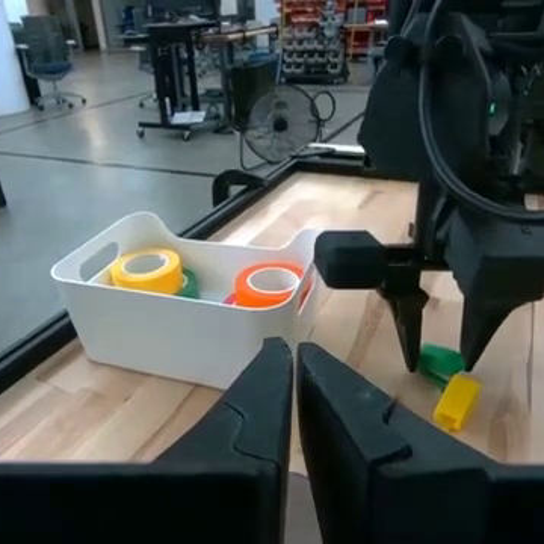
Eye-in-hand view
**With the yellow roll at [144, 271] as the goal, is the required motion of the red roll at [268, 284] to the left or to the right in the image?**
left

**In this wrist-camera shot, is the white bin at [154, 327] to the right or the left of the red roll at [268, 284]?**
left

**Determine whether a 20 cm forward translation of the gripper moves the fingertips beyond the point level with the yellow roll at [144, 271].**
no

